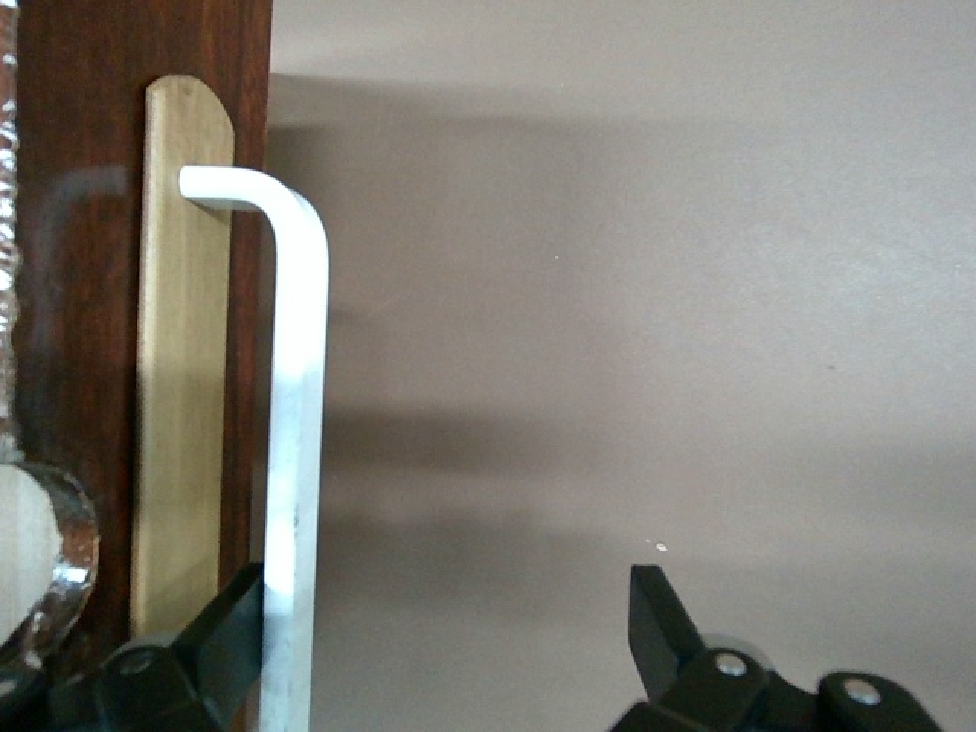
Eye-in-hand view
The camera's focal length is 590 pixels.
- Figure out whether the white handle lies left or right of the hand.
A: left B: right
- A
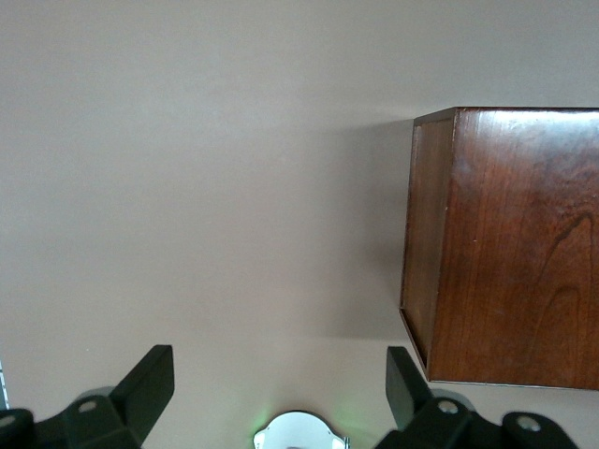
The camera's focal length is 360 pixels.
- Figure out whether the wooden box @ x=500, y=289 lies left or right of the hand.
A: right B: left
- A
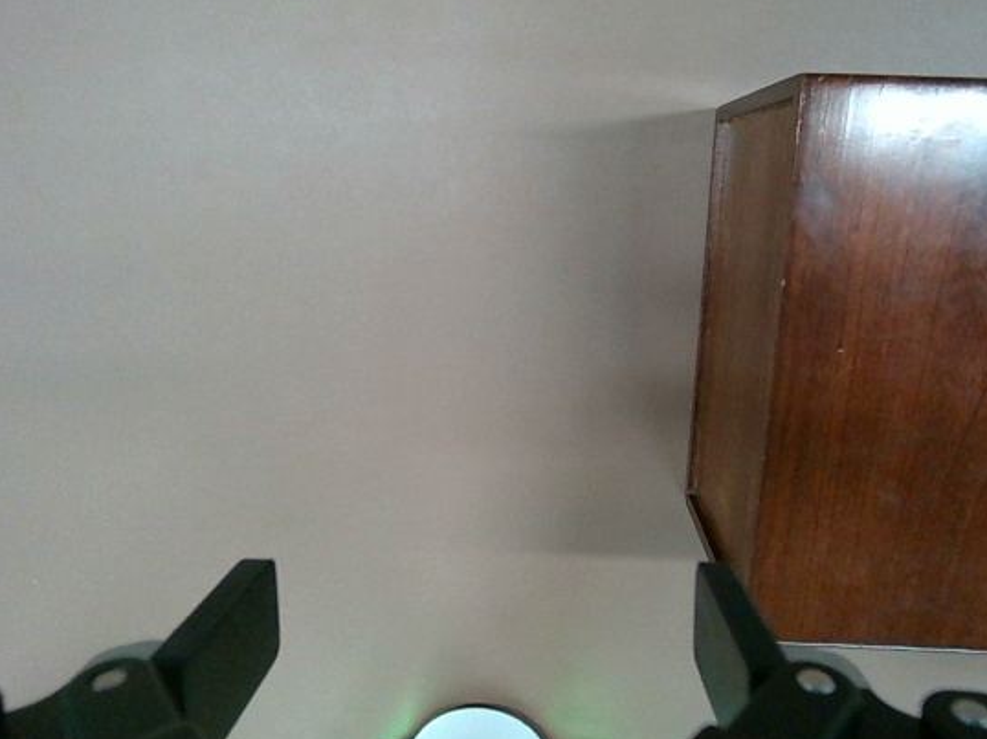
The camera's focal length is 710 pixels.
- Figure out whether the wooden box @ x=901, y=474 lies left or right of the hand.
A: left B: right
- B
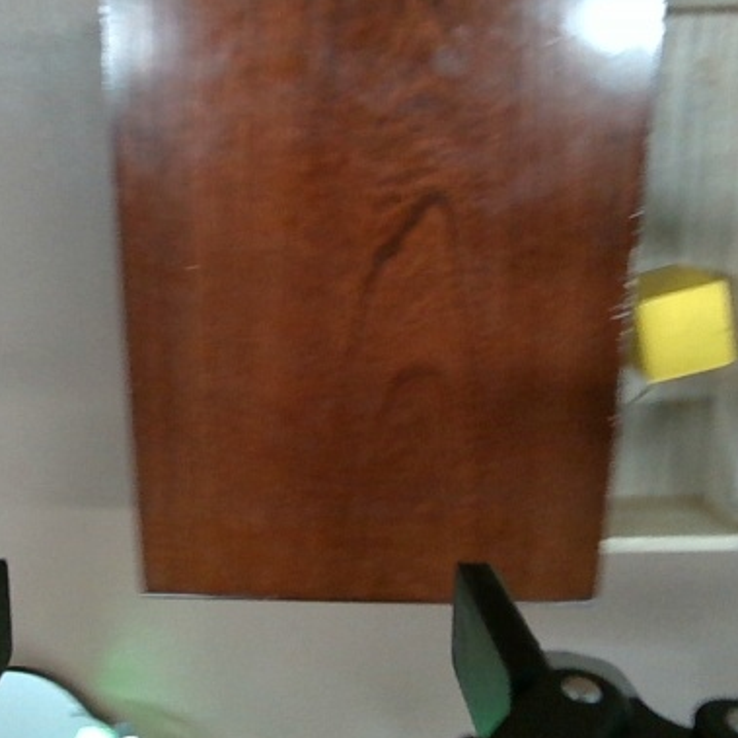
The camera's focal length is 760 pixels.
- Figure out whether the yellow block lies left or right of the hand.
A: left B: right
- B
